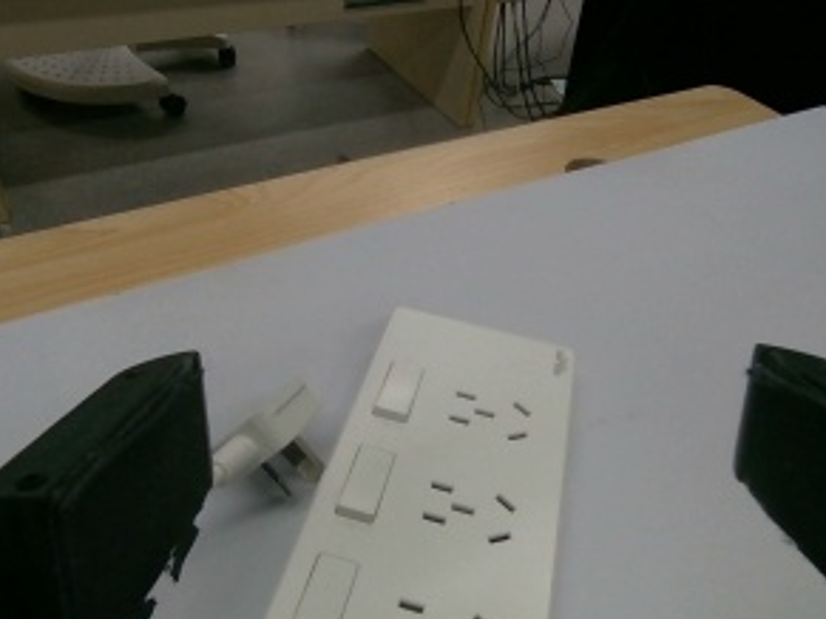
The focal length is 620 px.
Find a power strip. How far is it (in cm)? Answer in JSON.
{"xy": [410, 603], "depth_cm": 19.2}
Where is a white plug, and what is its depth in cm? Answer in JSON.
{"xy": [265, 438], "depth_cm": 21.6}
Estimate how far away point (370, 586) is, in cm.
19.5
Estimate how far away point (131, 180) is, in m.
1.42
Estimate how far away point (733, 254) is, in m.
0.38
